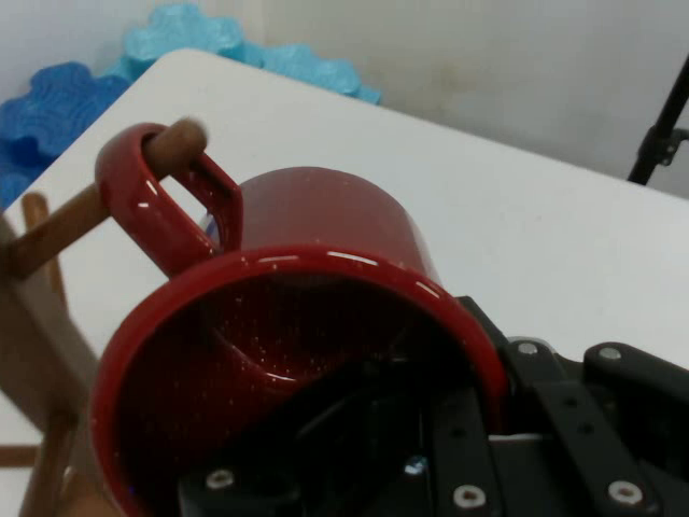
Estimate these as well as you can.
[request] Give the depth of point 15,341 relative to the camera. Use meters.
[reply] 0.195 metres
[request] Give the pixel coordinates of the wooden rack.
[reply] 39,354
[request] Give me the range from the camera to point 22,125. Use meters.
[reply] 0.616 metres
